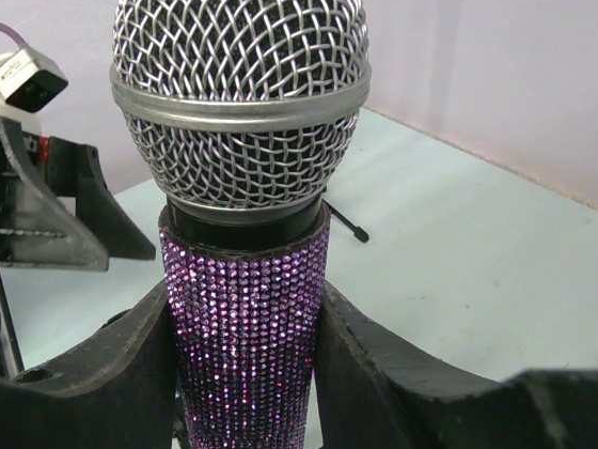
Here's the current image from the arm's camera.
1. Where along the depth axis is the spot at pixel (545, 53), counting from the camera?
The camera is 62.8 centimeters from the spot at pixel (545, 53).
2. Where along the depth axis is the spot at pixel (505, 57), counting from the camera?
The camera is 67.1 centimeters from the spot at pixel (505, 57).
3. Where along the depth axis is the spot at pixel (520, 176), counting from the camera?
The camera is 70.7 centimeters from the spot at pixel (520, 176).
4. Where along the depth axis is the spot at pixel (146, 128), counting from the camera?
The camera is 8.1 centimeters from the spot at pixel (146, 128).
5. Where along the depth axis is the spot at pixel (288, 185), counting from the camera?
The camera is 8.6 centimeters from the spot at pixel (288, 185).
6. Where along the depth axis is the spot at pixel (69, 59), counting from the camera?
The camera is 68.0 centimeters from the spot at pixel (69, 59).
